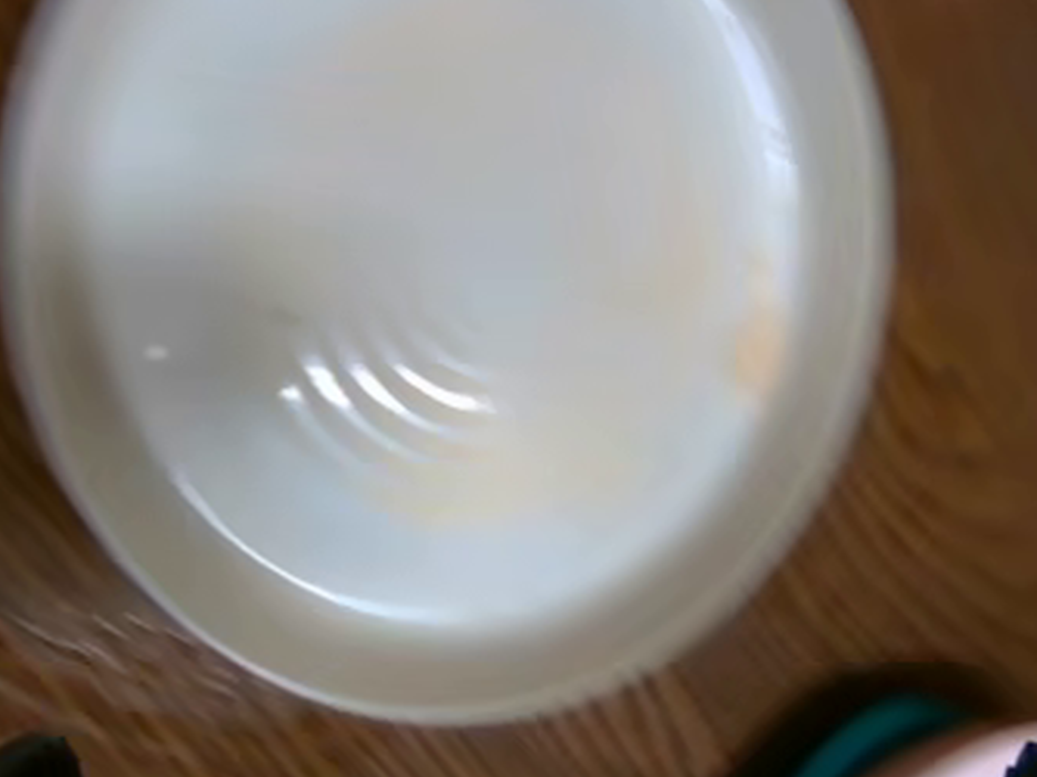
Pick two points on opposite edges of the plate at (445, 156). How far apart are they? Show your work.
Actual size ≈ 19.0 cm
Opposite edges: (1, 293), (883, 293)
Size in the image = 883 - 1 = 882 px
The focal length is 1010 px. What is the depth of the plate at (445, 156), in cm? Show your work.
Distance from the camera = focal length * actual size / size in the image = 1010 * 19.0 / 882 = 21.8 cm
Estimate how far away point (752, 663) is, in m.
0.274
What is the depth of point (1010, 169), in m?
0.290
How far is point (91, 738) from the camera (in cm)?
19.6
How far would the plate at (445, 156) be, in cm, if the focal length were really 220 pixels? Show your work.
Distance from the camera = focal length * actual size / size in the image = 220 * 19.0 / 882 = 4.7 cm
